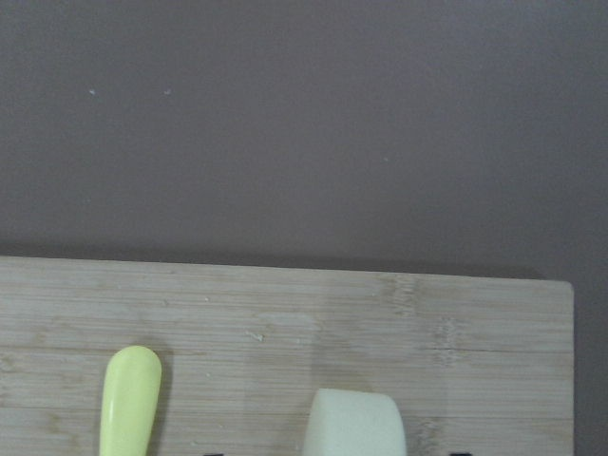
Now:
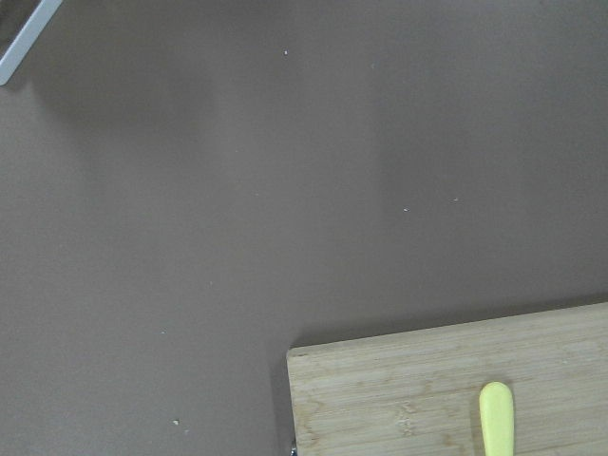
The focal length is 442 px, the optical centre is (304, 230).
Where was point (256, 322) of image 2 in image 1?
out of view
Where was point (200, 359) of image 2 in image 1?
out of view
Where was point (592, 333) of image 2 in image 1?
[310, 304]
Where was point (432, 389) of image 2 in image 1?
[47, 341]
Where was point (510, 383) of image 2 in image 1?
[169, 354]
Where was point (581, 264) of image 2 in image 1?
[330, 211]
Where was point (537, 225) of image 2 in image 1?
[275, 146]
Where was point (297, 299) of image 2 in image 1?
out of view
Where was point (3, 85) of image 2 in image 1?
out of view
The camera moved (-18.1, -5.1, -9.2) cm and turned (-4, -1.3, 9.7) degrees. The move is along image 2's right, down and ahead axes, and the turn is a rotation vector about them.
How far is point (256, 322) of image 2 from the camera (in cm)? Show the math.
Match in image 1: out of view, so can't triangulate
Depth ~ 29.9 cm
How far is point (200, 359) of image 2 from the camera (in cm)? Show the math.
Match in image 1: out of view, so can't triangulate
Depth ~ 29.7 cm
